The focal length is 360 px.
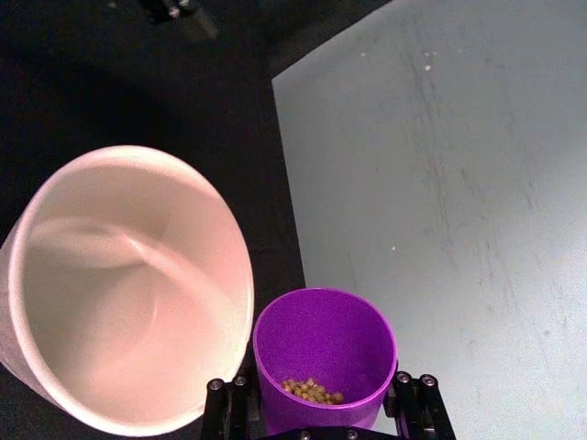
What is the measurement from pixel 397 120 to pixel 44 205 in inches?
26.32

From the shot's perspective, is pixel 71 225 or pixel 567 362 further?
pixel 567 362

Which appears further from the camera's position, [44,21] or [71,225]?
[44,21]

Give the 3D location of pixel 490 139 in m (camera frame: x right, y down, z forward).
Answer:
(0.342, -0.140, 0.621)

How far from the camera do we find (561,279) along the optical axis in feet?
1.818

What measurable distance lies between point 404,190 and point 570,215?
0.852ft

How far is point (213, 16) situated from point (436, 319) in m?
0.584

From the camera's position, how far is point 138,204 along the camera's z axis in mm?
211

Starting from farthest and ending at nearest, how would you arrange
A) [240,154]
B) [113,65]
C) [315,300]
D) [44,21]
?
1. [240,154]
2. [113,65]
3. [44,21]
4. [315,300]

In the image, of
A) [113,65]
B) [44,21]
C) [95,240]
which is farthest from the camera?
[113,65]

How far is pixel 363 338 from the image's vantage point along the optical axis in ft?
0.508

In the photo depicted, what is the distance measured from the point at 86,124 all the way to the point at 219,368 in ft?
0.608

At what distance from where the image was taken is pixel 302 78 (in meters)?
0.828

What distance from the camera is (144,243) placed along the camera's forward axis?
234 mm

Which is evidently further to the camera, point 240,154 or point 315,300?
point 240,154

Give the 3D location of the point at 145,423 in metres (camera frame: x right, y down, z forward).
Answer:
(-0.061, 0.084, 0.148)

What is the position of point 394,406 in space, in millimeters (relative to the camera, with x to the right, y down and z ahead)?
(39, 71, 137)

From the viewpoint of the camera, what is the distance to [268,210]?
0.411m

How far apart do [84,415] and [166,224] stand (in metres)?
0.120

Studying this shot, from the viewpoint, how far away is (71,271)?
0.201m

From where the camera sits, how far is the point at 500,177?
1.995ft

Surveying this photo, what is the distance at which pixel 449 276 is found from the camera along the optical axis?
0.634 metres

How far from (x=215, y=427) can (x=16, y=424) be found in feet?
0.409
